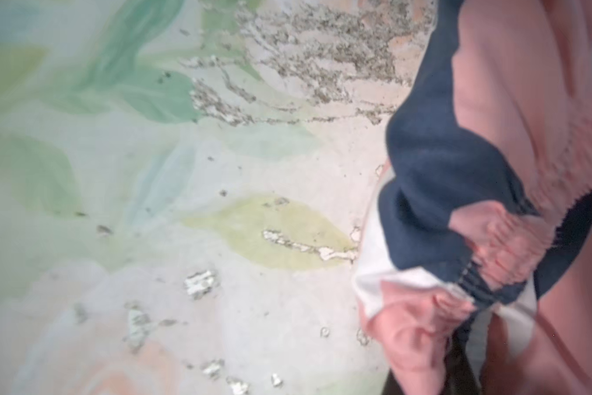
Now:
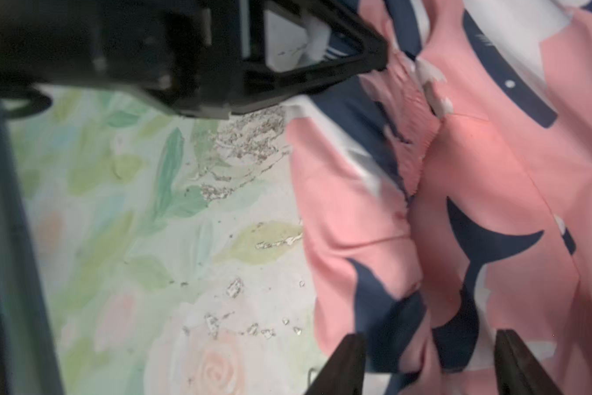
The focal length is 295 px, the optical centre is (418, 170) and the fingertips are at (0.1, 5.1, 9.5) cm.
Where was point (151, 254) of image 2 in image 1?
[55, 146]
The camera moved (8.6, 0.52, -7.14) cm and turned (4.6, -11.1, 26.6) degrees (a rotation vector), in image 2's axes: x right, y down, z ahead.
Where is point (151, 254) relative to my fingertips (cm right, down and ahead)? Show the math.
Same point in image 1: (55, 146)
Lens distortion: small, but non-square pixels can throw off triangulation
Estimated depth ~ 21.6 cm
Right of the camera ~ -19.7 cm
Down from the camera ~ 5.8 cm
From the fingertips = (right, down, depth) - fingertips = (-19.7, 5.8, 21.6) - (0.1, 5.1, 9.5) = (-19.8, 0.7, 12.1) cm
Is that point where the fingertips would close? no
